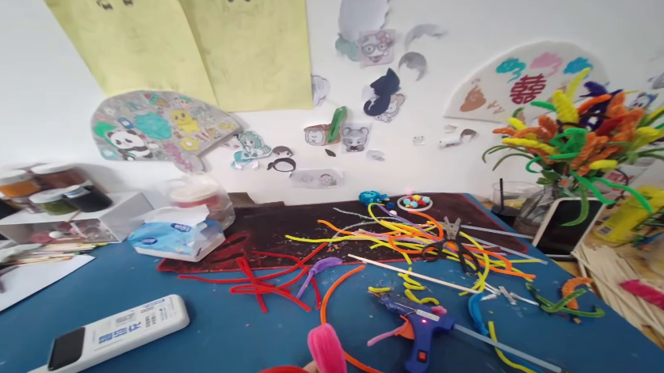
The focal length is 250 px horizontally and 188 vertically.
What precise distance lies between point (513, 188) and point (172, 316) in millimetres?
774

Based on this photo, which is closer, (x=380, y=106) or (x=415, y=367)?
(x=415, y=367)

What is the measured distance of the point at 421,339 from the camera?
269 millimetres

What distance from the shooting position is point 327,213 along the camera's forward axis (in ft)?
2.107

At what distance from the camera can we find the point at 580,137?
350mm

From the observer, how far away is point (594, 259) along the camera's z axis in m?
0.478

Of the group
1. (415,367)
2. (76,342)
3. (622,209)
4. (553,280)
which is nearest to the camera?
(415,367)

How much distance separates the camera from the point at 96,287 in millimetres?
396

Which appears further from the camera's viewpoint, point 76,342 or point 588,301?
point 588,301

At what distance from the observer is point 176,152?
613mm

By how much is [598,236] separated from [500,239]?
28.1 cm

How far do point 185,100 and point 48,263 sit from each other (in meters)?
0.533

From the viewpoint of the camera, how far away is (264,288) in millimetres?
377

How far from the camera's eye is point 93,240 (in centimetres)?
58.6

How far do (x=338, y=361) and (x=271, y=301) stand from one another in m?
0.227

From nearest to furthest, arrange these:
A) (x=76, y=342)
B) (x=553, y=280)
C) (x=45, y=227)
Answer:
(x=76, y=342)
(x=553, y=280)
(x=45, y=227)

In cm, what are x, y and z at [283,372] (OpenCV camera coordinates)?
(-3.3, 16.5, 14.0)

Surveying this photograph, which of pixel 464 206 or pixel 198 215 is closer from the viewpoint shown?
pixel 198 215

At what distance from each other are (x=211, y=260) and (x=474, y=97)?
2.298 ft

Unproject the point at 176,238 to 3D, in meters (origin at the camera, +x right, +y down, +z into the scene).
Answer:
(-0.293, 0.130, 0.455)

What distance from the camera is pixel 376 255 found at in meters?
0.461

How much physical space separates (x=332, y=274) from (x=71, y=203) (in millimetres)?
616

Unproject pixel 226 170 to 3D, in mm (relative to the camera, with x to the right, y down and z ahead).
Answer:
(-266, -49, 650)
